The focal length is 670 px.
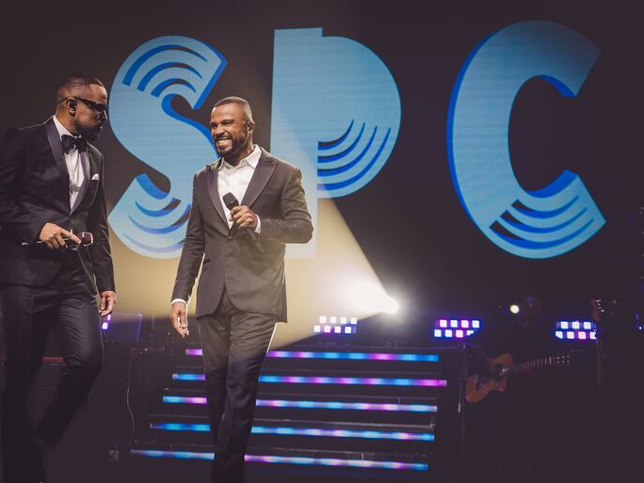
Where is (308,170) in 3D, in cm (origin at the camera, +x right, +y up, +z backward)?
(-15, 77, -734)

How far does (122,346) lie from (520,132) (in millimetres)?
4619

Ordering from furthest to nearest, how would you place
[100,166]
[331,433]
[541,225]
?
[541,225]
[331,433]
[100,166]

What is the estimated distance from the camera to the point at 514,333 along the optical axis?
608 cm

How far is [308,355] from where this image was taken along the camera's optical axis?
20.5ft

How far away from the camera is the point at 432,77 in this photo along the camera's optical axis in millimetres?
7362

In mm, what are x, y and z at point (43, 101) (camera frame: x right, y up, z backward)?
(-3353, 1691, -8119)

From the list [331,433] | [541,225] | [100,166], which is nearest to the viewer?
[100,166]

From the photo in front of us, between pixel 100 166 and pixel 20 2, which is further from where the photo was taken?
pixel 20 2

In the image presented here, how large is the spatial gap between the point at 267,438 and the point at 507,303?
2818 mm

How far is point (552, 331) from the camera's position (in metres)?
6.43

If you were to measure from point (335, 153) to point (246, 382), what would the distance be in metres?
4.66

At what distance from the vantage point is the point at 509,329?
20.1 ft

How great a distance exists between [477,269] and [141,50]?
181 inches

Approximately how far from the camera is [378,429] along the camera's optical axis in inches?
210

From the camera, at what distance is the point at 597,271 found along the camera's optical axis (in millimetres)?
6995

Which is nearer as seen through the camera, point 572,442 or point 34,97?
point 572,442

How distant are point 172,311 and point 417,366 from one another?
3.30 meters

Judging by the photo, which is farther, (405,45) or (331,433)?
(405,45)

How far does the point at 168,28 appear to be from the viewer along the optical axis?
7815mm

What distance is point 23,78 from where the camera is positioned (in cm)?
816

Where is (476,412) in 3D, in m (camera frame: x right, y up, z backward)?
(1.38, -1.52, -5.93)

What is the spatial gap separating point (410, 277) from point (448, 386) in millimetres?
1943
